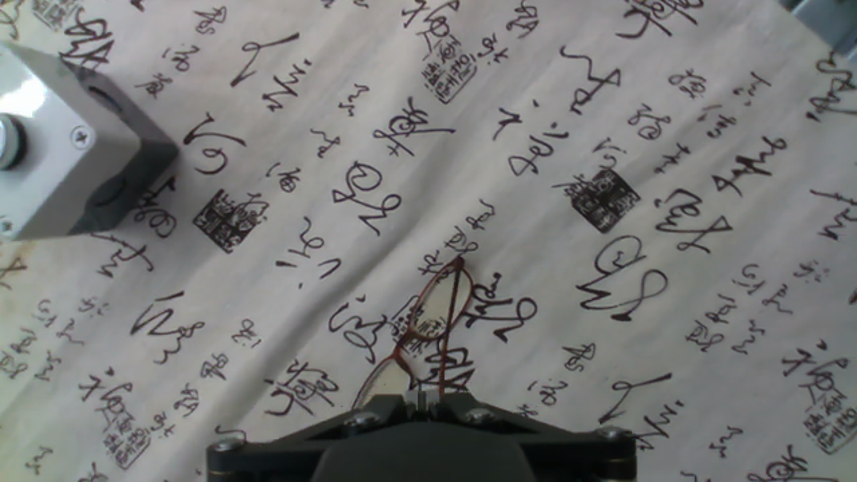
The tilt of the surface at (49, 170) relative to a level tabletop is 1 deg.
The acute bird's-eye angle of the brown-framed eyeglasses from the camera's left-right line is 58 deg.
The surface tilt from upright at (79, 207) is 1 deg.
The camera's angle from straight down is 7 deg.
